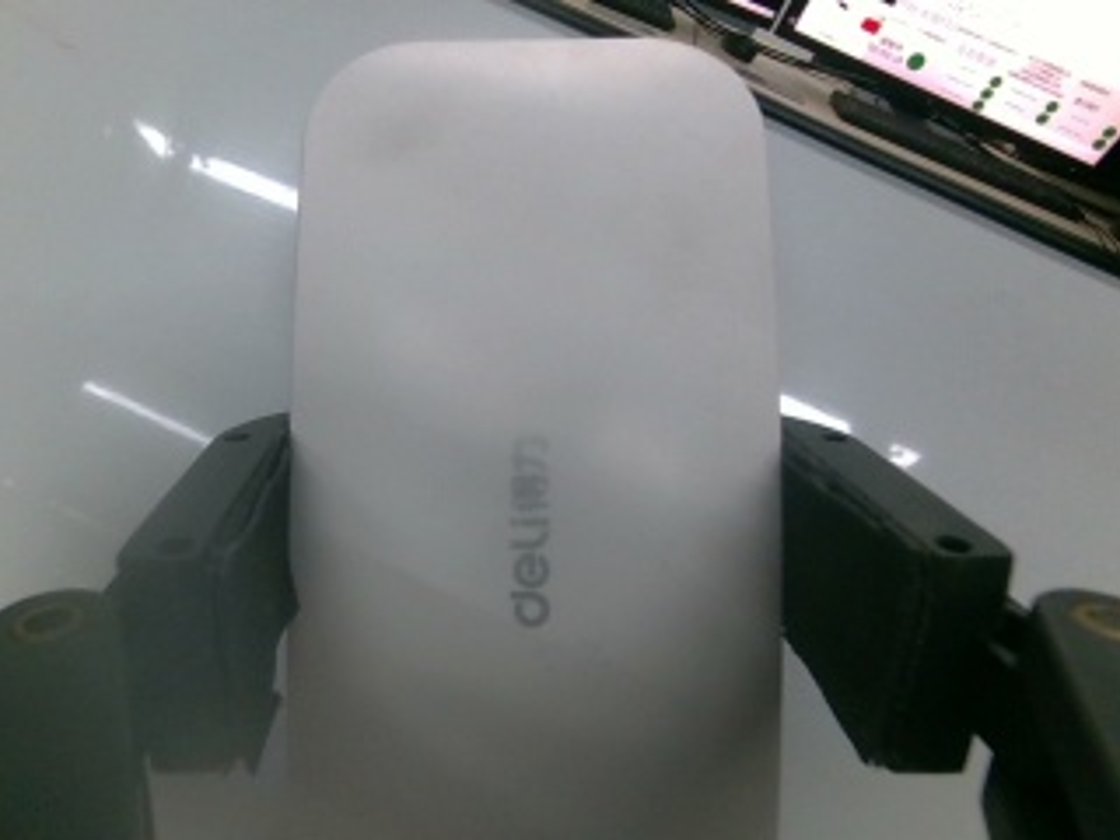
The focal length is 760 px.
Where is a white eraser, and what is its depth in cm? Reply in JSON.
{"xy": [537, 659], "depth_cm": 8.6}
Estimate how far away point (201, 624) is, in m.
0.07
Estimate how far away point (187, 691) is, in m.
0.07
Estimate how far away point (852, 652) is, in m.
0.08
